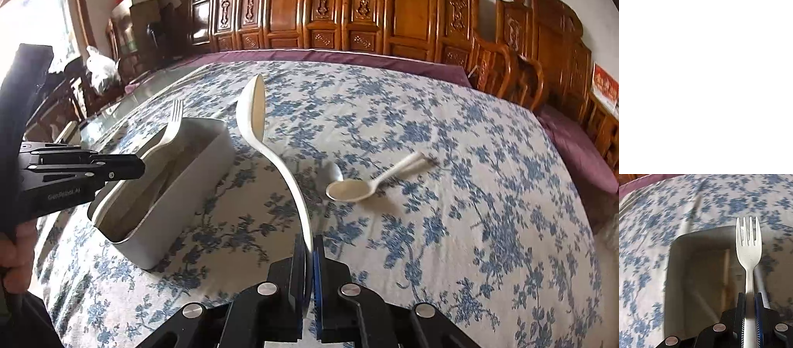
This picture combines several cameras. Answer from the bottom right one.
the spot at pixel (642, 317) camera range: 23.9 cm.
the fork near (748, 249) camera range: 15.4 cm.
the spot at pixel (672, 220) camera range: 37.2 cm.
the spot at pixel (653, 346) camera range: 20.6 cm.
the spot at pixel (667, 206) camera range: 42.1 cm.
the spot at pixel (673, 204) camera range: 42.1 cm.
